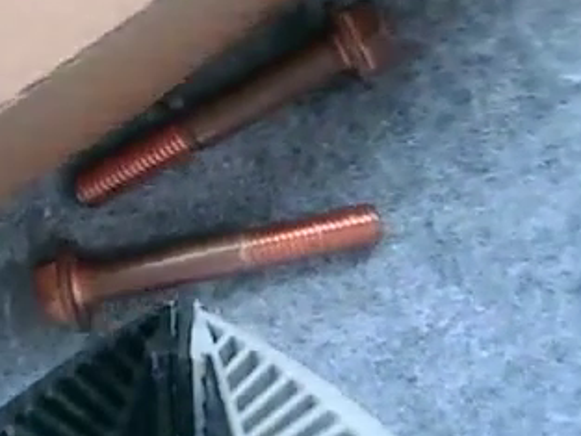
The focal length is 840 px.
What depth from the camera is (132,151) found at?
6.94 inches

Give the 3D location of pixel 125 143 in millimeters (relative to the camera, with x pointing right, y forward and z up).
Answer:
(-36, 180, 16)

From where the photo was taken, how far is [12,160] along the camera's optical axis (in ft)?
0.501

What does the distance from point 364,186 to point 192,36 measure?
53mm

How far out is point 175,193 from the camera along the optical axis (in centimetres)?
18.3

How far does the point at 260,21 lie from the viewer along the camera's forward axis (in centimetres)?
18.0

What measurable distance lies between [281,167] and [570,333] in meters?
0.068

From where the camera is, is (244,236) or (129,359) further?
(244,236)

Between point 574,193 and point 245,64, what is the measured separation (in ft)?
0.241

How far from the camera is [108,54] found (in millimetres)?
130

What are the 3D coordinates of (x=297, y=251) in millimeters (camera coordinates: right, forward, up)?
(1, 174, -7)

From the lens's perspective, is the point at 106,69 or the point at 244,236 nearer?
the point at 106,69

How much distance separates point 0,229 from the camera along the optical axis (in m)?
0.185

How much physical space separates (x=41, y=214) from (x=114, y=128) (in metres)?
0.026

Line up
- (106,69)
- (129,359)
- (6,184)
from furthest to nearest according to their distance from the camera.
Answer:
(6,184), (106,69), (129,359)

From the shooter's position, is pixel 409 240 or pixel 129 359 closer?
pixel 129 359

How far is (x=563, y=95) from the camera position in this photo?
0.581ft

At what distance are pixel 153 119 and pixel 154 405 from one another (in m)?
0.081

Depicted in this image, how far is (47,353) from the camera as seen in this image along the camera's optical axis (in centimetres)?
18.5

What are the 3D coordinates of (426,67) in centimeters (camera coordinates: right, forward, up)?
(2.8, 17.9, 3.2)

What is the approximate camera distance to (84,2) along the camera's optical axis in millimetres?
182

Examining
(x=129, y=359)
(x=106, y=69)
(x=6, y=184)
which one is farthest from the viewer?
(x=6, y=184)

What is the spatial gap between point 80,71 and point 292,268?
7.1cm
